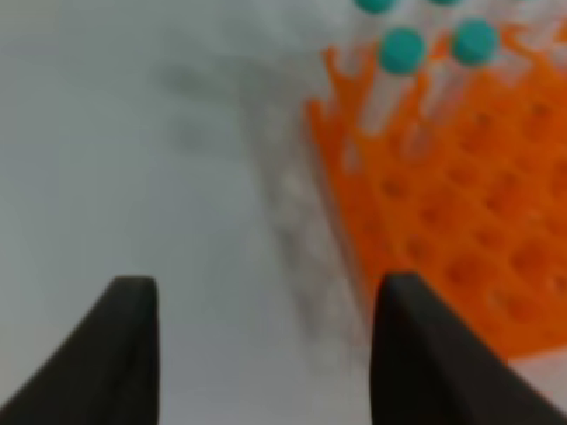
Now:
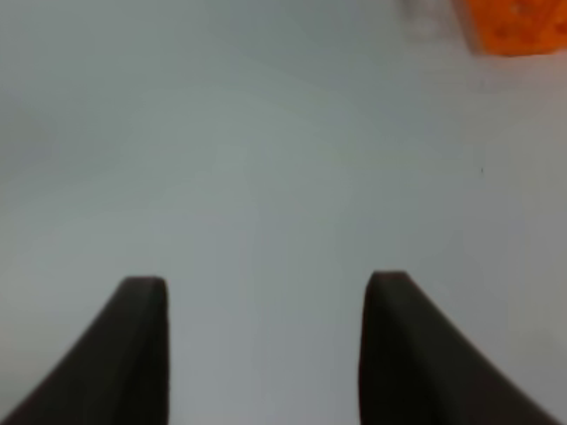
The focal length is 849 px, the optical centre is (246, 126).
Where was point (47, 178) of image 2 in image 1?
out of view
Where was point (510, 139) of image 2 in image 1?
out of view
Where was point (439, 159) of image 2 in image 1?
out of view
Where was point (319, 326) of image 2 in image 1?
out of view
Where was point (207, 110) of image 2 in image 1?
out of view
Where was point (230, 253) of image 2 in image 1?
out of view
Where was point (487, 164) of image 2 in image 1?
out of view
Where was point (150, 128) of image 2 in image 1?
out of view
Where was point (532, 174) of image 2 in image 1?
out of view
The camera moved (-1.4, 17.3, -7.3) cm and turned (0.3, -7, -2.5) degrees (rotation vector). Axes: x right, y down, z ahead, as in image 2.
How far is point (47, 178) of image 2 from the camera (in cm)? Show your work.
Same point in image 1: out of view, so can't triangulate
Depth by eye ≈ 41.0 cm
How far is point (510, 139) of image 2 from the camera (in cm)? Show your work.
Same point in image 1: out of view, so can't triangulate
Depth by eye ≈ 45.0 cm
